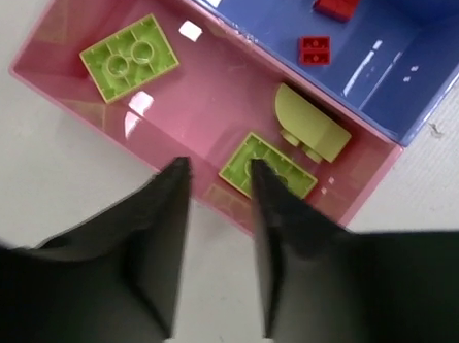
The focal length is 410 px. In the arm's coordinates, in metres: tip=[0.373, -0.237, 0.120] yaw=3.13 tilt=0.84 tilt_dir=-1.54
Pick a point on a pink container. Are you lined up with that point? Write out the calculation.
Pink container: pixel (196, 111)
Going straight down, the gripper lands at: (232, 139)
Offset right in the picture ≈ -0.022 m
Offset up in the picture ≈ 0.017 m
Picture right, in the arm's axes = (cos(yaw), sin(yaw)) = (cos(3.13), sin(3.13)) = (-1.000, 0.012)
Picture up, in the arm's axes = (-sin(yaw), cos(yaw)) = (-0.012, -1.000)
Move = offset right × picture right + offset up × picture up = -0.022 × (-1.000, 0.012) + 0.017 × (-0.012, -1.000) = (0.022, -0.017) m
Target = tip + move = (0.373, -0.237) + (0.022, -0.017) = (0.395, -0.254) m
Length of the move = √(0.022² + (-0.017)²) = 0.028 m
Lined up (within 0.02 m)? 0.028 ≥ 0.02, so no
